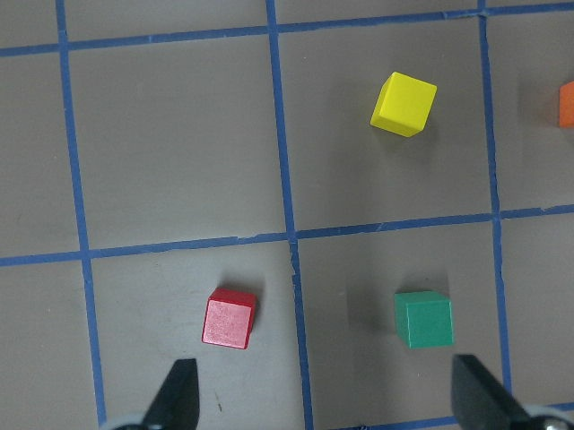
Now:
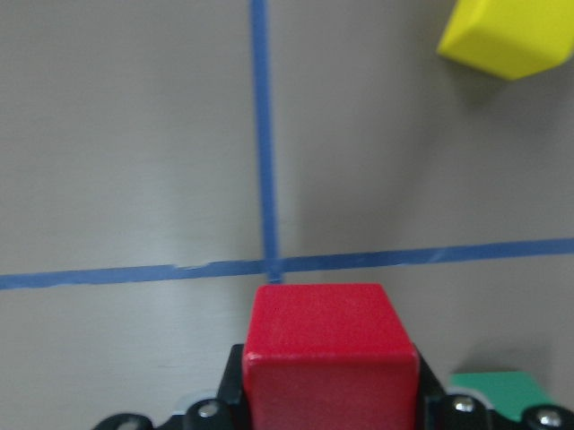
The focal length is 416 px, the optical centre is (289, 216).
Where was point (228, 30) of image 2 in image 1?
[267, 114]
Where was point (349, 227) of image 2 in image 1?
[331, 213]
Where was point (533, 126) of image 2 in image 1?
[421, 158]
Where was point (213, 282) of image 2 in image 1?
[258, 246]
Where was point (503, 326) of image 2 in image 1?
[417, 265]
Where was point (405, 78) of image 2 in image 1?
[356, 136]
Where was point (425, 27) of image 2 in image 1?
[364, 112]
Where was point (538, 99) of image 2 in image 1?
[423, 145]
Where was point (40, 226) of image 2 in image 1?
[163, 217]
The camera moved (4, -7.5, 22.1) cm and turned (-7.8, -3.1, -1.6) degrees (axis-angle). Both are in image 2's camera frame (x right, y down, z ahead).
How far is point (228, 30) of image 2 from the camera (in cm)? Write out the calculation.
In image 1: (267, 114)
Lens distortion: small
Corrected for the turn = (267, 114) rotated by (7.8, 3.1, 1.6) degrees = (293, 51)
Disparity in x = 293 - 228 = 65 px
Pixels from centre = 293 - 289 = 4 px
Depth = (focal length × move right - pixels from centre × move ahead) / disparity = (416 × 4 - 4 × 22.1) / 65 = (1664 - 88.4) / 65 = 1575.6 / 65 = 24.2 cm
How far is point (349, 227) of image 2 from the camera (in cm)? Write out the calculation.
In image 1: (331, 213)
Lens distortion: small
Corrected for the turn = (331, 213) rotated by (7.8, 3.1, 1.6) degrees = (355, 157)
Disparity in y = 157 - 227 = -70 px
Pixels from centre = 157 - 216 = -59 px
Depth = (focal length × move down - pixels from centre × move ahead) / disparity = (416 × (-7.5) - (-59) × 22.1) / (-70) = (-3120 - (-1303.9)) / (-70) = -1816.1 / (-70) = 25.9 cm
